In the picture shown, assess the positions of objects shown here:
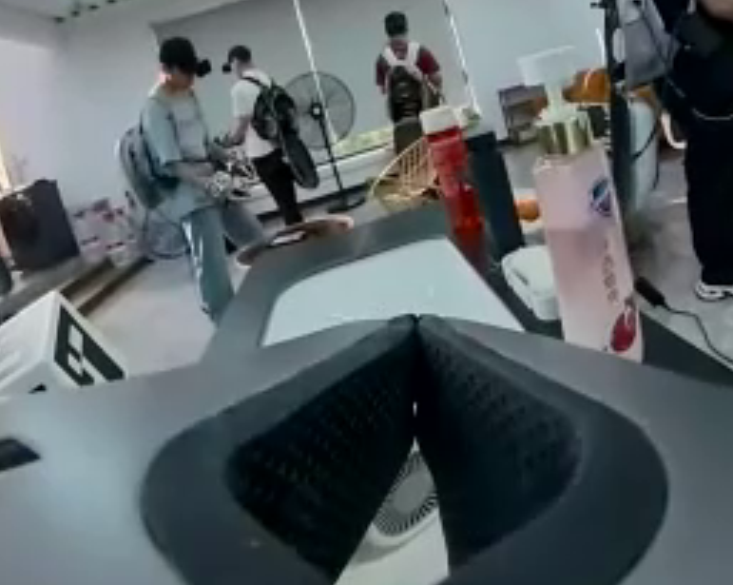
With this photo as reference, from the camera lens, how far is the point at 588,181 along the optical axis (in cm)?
25.2

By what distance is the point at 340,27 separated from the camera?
4.020 m

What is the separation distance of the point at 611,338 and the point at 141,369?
2623 mm

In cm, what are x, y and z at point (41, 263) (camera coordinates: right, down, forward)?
(-356.1, -3.8, 440.2)

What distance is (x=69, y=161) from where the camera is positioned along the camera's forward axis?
440.0 cm

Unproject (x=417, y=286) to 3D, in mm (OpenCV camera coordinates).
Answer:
(75, -7, 660)

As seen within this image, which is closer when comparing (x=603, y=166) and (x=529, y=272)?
(x=603, y=166)

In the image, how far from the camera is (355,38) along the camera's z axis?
408.7 centimetres

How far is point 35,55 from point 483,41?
5281 mm

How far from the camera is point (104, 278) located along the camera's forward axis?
4.139 meters

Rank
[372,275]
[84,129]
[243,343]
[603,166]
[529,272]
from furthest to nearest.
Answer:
1. [84,129]
2. [372,275]
3. [243,343]
4. [529,272]
5. [603,166]

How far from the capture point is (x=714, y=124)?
3.238 feet

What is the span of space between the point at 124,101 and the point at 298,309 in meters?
4.834

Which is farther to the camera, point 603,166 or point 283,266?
point 283,266

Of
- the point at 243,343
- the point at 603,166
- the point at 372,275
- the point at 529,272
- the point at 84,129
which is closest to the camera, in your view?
the point at 603,166

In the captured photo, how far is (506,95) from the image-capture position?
4.243 meters

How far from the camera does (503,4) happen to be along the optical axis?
387.5cm

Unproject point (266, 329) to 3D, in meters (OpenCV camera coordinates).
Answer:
(-0.140, 0.055, 0.641)

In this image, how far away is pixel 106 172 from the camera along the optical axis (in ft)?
14.759

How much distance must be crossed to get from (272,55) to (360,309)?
4365mm

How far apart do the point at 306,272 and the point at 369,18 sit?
4288 millimetres

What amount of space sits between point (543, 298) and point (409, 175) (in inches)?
77.73

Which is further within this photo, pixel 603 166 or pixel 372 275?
pixel 372 275
